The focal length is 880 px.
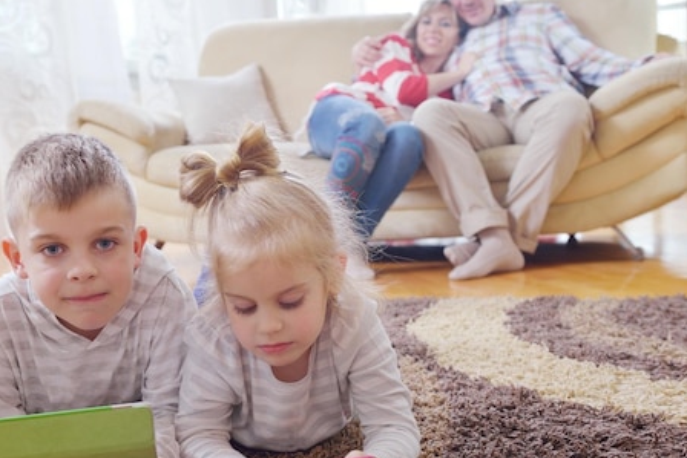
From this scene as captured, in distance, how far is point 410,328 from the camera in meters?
1.87

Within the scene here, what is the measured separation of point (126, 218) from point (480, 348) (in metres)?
0.81

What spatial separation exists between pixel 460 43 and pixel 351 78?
15.6 inches

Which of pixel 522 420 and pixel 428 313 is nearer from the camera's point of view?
pixel 522 420

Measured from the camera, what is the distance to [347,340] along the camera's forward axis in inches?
42.7

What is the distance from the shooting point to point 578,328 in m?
1.76

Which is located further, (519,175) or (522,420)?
(519,175)

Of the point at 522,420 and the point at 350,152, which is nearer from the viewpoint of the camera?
the point at 522,420

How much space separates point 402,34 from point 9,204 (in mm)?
2188

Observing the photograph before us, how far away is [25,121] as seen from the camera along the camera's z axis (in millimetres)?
3666

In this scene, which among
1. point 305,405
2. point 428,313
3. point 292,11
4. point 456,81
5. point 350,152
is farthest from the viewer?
point 292,11

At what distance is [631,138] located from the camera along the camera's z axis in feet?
8.58

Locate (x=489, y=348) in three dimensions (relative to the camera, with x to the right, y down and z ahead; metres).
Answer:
(0.27, 0.22, 1.65)

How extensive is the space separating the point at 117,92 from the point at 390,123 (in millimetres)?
1644

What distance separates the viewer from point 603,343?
5.37ft

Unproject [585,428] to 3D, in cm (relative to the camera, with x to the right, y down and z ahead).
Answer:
(32, 26, 117)

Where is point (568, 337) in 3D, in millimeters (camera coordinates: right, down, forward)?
(431, 209, 1694)

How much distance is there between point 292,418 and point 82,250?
0.33 m

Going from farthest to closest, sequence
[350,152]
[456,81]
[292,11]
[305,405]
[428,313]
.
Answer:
[292,11], [456,81], [350,152], [428,313], [305,405]

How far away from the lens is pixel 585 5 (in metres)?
3.13

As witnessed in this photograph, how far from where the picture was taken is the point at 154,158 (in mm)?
2931

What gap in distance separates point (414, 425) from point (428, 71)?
210 centimetres

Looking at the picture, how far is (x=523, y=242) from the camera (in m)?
2.64
